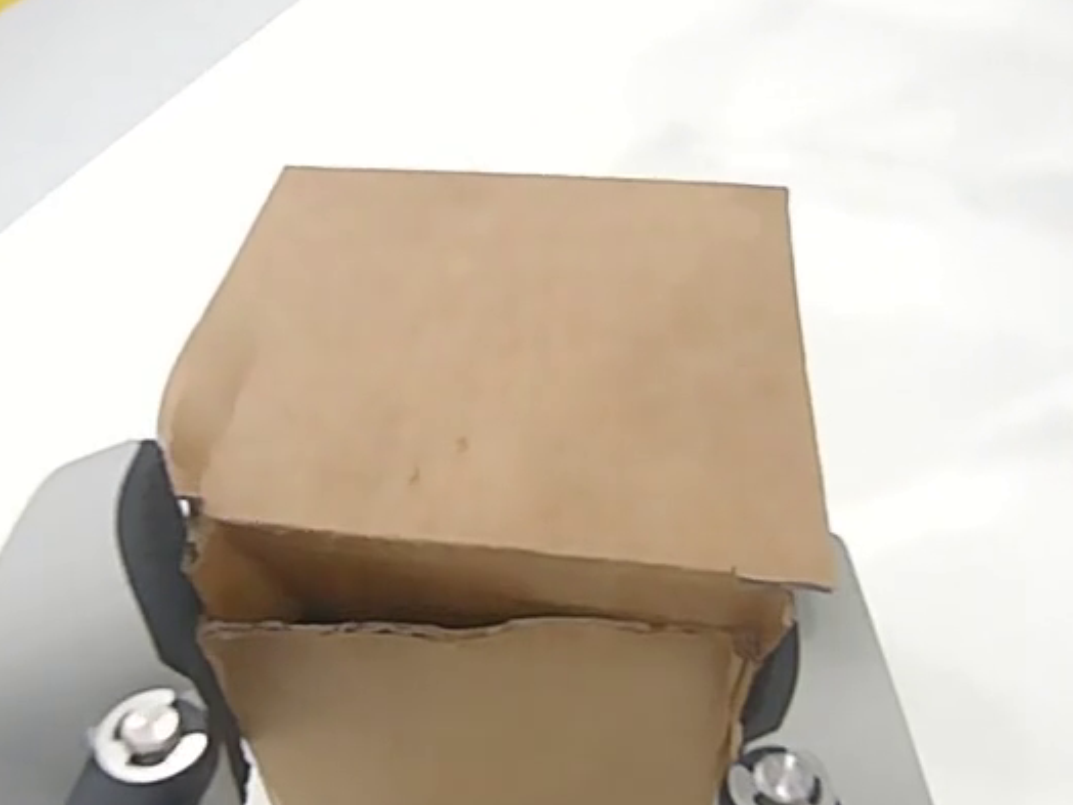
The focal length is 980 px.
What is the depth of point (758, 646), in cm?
11.4
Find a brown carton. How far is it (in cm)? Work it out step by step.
Location: (496, 461)
Edges: (189, 500), (826, 528)
Size in the image = √((826 − 189)² + (528 − 500)²) = 638 px
True size ≈ 7.2 cm
Depth = focal length × true size / size in the image = 980 × 7.2 / 638 = 11.1 cm
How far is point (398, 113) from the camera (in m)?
0.35
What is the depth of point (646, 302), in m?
0.13
